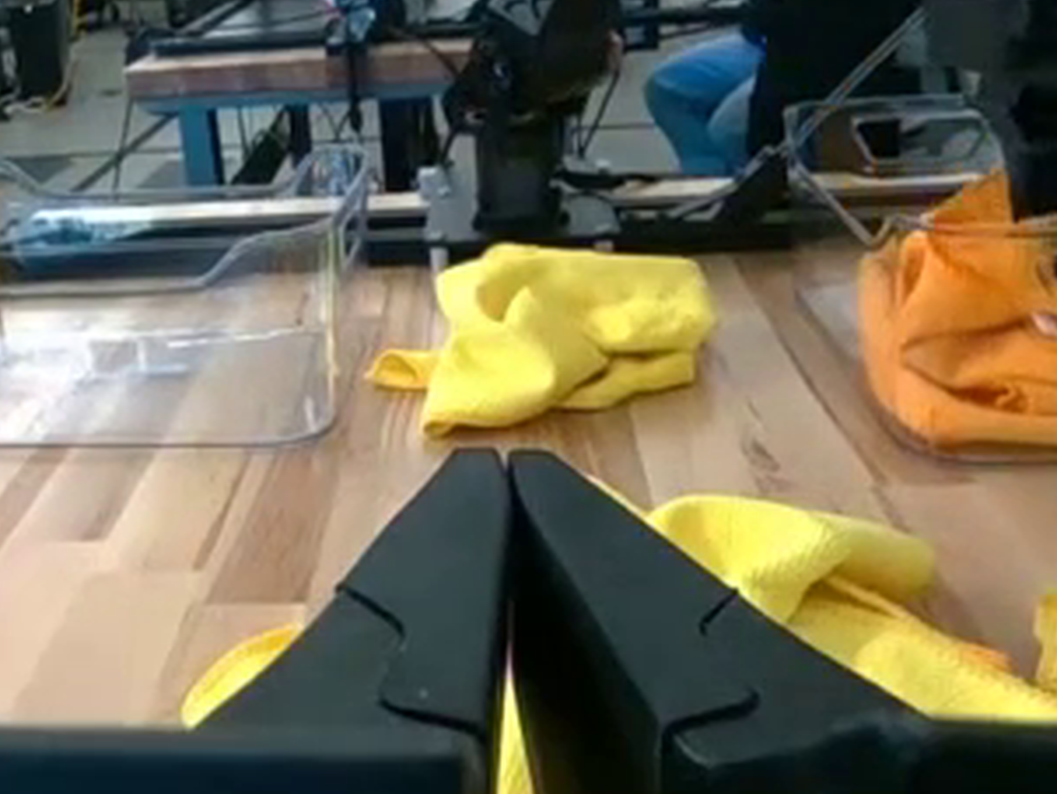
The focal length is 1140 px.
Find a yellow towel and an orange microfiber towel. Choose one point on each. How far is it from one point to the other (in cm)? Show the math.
Yellow towel: at (579, 323), depth ≈ 56.0 cm
Orange microfiber towel: at (1020, 355), depth ≈ 48.0 cm
Gap across the image ≈ 17.7 cm
Depth gap = 56.0 - 48.0 = 8.0 cm
Total distance = √(gap across the image² + depth gap²) = √(17.7² + 8.0²) = 19.4 cm
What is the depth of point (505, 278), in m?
0.576
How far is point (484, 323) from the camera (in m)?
0.552
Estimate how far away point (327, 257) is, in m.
0.531
